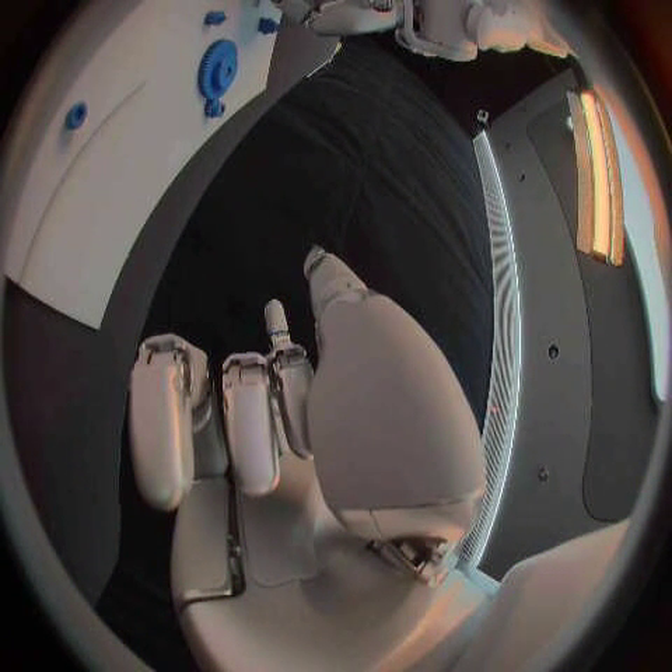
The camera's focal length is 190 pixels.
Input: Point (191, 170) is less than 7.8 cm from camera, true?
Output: No
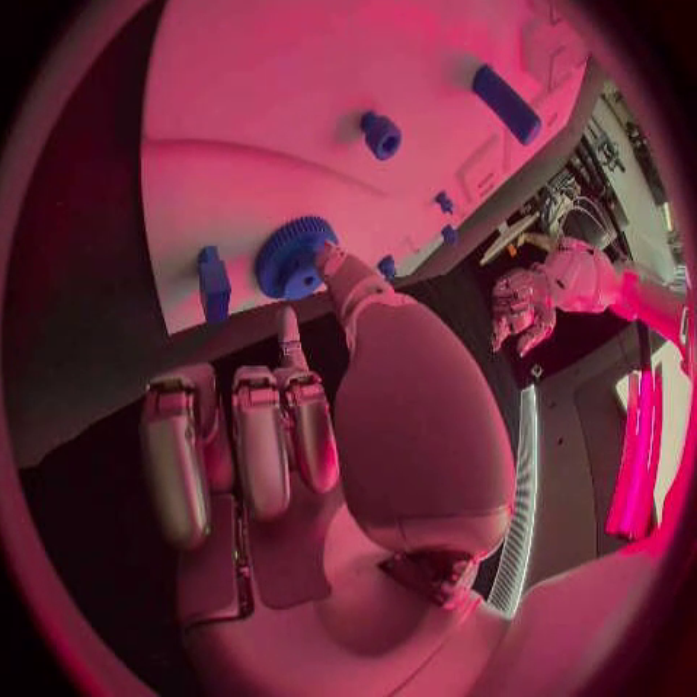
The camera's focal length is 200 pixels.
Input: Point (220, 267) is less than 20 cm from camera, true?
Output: Yes
